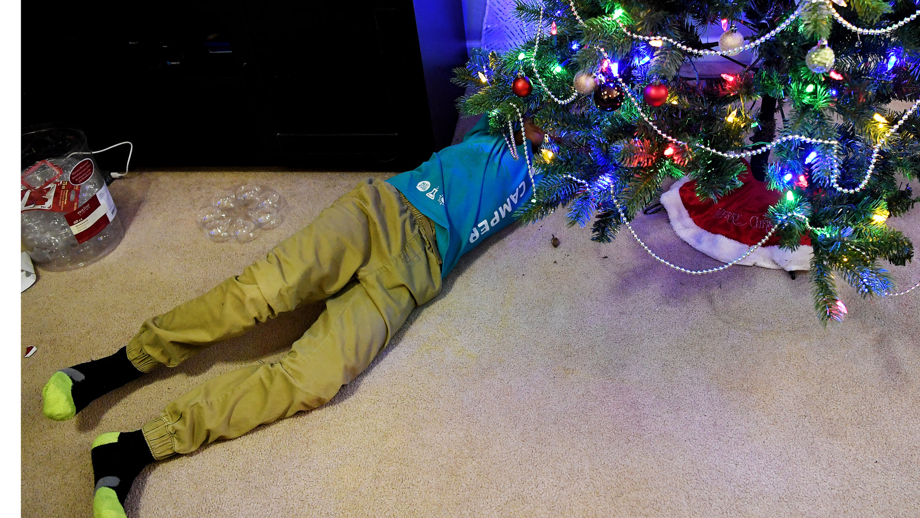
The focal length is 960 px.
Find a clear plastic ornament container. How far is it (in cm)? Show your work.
Position in the image: (64, 201)
Edge pixels: (48, 128), (79, 266)
Apparent size = sqrt((79 - 48)^2 + (266 - 128)^2) = 141 px
True size: about 34.4 cm
Depth = focal length * true size / apparent size = 960 * 34.4 / 141 = 234.2 cm
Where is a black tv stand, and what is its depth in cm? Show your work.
Position in the image: (260, 53)
Edge pixels: (23, 73), (463, 36)
Apparent size = sqrt((463 - 23)^2 + (73 - 36)^2) = 442 px
True size: about 113.2 cm
Depth = focal length * true size / apparent size = 960 * 113.2 / 442 = 245.9 cm
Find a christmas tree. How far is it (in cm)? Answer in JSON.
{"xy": [807, 40], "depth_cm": 179.3}
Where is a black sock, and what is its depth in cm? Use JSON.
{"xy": [116, 476], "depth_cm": 184.7}
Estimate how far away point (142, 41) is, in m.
2.423
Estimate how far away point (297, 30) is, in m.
2.383
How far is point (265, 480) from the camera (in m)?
1.898
